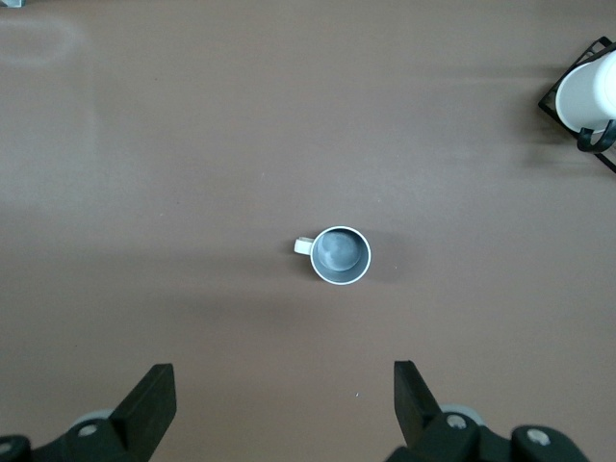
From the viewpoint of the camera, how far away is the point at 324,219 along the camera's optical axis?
0.610 m

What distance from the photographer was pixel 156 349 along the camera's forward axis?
642 millimetres

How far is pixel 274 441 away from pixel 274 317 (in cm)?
21.7

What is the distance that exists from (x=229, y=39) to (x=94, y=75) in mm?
239

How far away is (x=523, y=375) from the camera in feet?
1.962

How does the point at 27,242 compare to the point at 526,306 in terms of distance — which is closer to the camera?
the point at 526,306

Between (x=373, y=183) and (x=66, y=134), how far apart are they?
20.84 inches

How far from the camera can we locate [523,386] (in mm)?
599

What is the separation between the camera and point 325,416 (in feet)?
2.053

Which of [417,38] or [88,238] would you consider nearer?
[417,38]

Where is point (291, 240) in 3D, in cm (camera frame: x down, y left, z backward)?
(1.3, 3.2, -61.6)

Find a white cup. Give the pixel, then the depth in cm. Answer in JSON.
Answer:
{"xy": [587, 95], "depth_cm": 45.4}

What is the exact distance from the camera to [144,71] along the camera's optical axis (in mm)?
619

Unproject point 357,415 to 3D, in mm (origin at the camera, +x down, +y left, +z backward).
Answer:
(307, -79, -621)

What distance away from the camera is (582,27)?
0.564m

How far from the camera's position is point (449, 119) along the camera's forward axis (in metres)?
0.586

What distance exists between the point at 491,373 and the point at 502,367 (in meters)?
0.021
